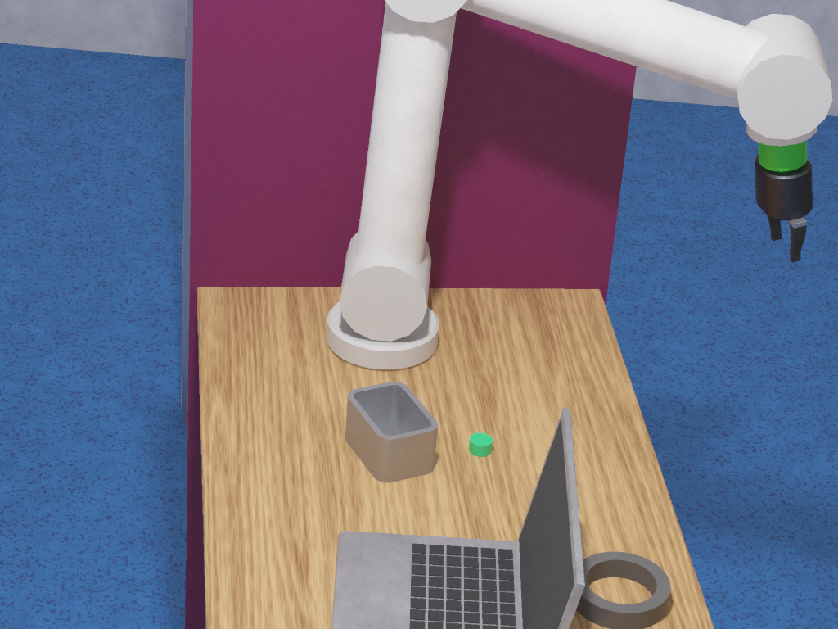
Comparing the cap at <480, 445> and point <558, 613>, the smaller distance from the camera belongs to point <558, 613>.
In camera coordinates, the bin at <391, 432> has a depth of 2.57 m.
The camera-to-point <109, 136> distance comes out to 5.22 m.
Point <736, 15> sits 5.47 m from the camera.
